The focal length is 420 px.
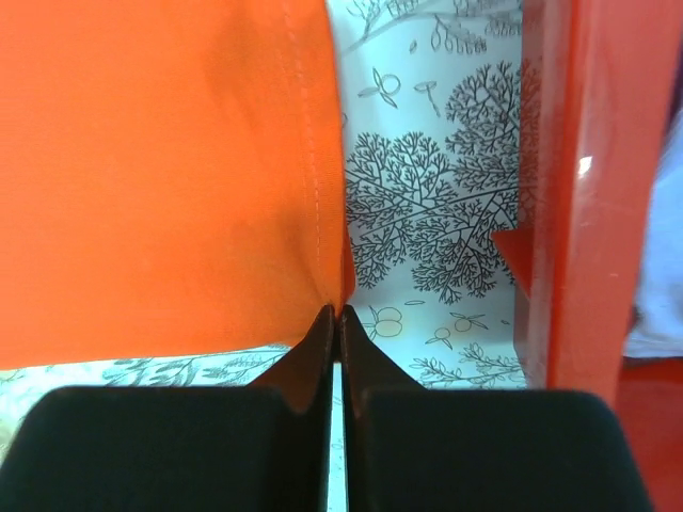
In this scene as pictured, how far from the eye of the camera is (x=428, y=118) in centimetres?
13.3

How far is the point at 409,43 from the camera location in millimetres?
123

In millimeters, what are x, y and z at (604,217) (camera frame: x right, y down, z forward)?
(41, -7, 65)

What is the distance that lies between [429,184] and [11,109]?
5.53 inches

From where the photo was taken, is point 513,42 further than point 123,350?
No

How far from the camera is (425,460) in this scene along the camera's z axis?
3.1cm

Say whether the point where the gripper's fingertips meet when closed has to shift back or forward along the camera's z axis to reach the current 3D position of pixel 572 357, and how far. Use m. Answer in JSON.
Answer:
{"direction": "back", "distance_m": 0.071}

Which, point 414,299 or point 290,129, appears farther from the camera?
point 414,299

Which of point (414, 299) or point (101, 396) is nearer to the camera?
point (101, 396)

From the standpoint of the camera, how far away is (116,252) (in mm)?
158

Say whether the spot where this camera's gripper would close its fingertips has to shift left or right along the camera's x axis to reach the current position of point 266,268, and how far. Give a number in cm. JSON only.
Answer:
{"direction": "left", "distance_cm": 2.7}

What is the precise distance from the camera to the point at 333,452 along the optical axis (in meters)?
0.07

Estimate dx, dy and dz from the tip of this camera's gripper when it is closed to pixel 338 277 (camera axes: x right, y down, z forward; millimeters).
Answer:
(0, -13, 8)

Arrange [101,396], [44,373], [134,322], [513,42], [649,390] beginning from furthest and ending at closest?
1. [44,373]
2. [134,322]
3. [649,390]
4. [513,42]
5. [101,396]

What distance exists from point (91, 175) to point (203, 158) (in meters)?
0.04

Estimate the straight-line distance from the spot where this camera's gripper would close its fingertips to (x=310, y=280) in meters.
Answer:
0.02

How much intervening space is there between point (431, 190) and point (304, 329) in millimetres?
74

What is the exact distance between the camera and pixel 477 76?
127mm

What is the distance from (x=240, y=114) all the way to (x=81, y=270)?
90 mm

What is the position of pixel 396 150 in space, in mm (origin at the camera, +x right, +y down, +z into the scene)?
(18, -36, 139)

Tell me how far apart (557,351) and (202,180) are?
0.12 metres

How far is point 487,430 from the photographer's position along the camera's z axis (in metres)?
0.03

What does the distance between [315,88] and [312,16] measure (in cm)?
1.9

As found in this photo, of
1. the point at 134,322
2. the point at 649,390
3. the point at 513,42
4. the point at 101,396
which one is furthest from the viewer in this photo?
the point at 134,322

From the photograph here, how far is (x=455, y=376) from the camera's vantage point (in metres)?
0.18

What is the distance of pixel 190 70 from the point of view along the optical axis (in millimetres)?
129

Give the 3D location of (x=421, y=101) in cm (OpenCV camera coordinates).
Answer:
(2.5, -5.0, 13.1)
